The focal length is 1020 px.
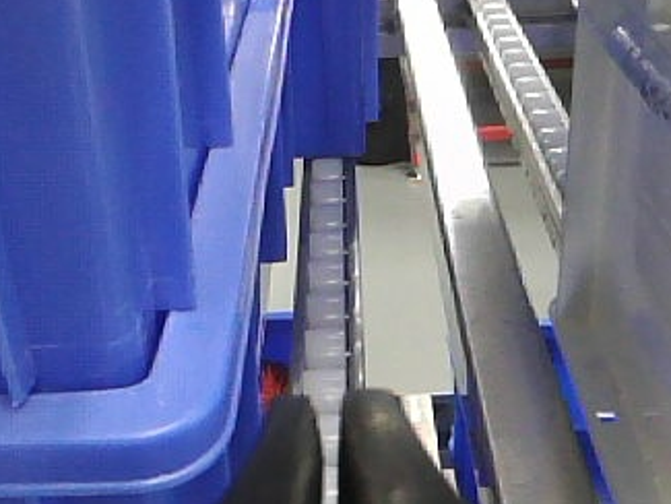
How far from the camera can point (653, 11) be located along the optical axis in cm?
33.3

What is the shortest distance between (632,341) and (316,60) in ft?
1.189

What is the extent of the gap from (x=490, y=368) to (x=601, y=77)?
14.1 cm

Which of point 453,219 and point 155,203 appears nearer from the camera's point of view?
point 155,203

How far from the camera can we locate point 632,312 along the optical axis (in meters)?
0.392

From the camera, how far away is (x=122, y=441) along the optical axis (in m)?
0.215

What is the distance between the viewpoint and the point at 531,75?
938 mm

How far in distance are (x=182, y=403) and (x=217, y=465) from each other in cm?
3.5

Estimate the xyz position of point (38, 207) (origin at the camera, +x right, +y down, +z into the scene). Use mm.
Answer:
(-60, -9, 205)

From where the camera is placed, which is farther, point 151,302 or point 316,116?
point 316,116

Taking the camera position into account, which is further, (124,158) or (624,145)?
(624,145)

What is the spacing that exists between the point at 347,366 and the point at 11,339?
0.322 metres

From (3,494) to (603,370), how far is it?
0.291 m

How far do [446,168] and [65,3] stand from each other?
0.506 meters

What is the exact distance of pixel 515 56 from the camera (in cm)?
98.6

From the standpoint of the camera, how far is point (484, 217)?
60.9cm

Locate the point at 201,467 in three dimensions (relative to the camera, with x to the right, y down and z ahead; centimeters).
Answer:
(-2.9, 4.6, 22.3)

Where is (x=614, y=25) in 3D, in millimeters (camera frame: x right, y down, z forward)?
(106, -86, 387)

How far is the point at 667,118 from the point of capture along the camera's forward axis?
330 millimetres

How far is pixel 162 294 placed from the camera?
0.247 m

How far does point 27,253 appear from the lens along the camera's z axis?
210 millimetres

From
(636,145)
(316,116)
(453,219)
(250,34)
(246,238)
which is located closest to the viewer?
(246,238)

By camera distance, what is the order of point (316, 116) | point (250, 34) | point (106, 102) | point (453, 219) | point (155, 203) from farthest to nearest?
point (316, 116), point (453, 219), point (250, 34), point (155, 203), point (106, 102)
